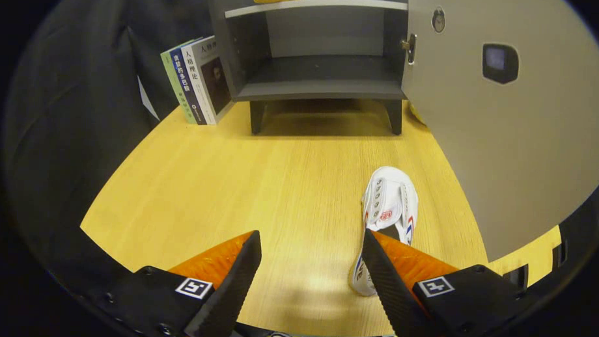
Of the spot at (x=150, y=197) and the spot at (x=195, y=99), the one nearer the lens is the spot at (x=150, y=197).
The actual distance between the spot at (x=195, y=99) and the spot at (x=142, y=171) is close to 26.0 centimeters.
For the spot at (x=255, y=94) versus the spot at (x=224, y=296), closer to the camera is the spot at (x=224, y=296).
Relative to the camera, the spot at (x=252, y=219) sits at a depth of 34.2 centimeters.
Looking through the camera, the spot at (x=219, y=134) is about 52.1 centimeters away.
